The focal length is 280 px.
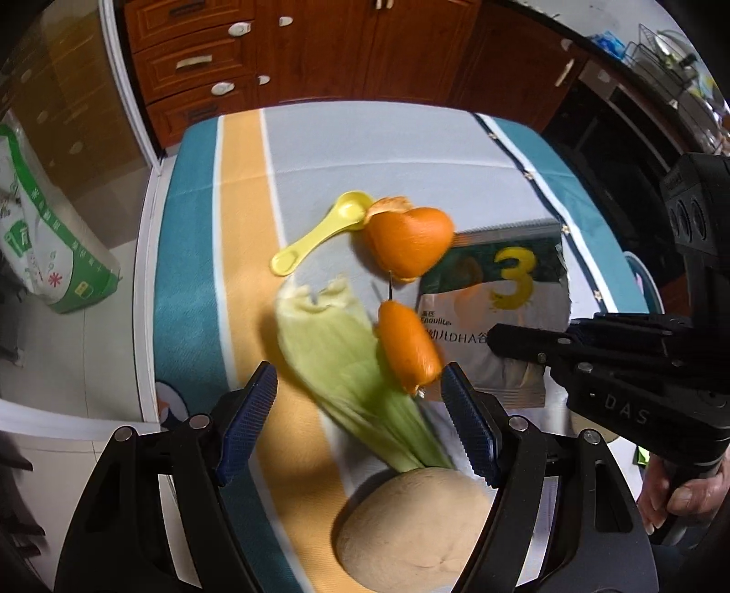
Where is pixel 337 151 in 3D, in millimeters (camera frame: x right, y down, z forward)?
(-20, -146, 256)

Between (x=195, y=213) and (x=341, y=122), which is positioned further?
(x=341, y=122)

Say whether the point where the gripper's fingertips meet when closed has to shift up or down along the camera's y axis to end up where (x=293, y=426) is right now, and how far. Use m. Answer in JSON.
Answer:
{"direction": "down", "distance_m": 0.044}

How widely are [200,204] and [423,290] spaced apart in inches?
7.90

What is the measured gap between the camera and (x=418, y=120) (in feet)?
1.012

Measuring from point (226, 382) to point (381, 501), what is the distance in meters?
0.115

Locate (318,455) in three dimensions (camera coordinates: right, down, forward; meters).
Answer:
(-0.023, 0.095, 0.147)

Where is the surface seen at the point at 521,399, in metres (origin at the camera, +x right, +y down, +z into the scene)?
(0.088, 0.056, 0.125)

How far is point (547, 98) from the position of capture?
0.563 m

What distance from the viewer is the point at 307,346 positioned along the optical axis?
0.138 meters

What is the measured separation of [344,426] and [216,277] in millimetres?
134

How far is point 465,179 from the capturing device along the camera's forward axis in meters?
0.269

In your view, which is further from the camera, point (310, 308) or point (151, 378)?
point (151, 378)

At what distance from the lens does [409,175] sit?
254 millimetres

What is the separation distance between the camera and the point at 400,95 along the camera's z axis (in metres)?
0.956

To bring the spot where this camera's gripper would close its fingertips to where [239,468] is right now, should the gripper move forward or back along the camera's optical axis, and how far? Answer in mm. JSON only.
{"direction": "back", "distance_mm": 62}

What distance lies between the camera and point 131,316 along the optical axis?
24.17 inches

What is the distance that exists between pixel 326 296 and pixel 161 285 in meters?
0.134

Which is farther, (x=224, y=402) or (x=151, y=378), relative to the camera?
(x=151, y=378)

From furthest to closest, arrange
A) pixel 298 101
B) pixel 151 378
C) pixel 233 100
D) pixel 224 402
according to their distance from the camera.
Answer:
1. pixel 298 101
2. pixel 233 100
3. pixel 151 378
4. pixel 224 402

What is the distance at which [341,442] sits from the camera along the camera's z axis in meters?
0.152

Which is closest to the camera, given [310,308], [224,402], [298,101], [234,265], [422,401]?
[224,402]

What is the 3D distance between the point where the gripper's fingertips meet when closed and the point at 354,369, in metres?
0.026

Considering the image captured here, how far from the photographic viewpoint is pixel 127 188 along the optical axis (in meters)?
0.675

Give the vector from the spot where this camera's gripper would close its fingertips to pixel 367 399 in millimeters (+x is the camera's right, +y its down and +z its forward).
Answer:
(6, 25, 24)

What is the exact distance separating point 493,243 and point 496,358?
7.7 centimetres

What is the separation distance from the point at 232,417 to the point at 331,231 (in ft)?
0.510
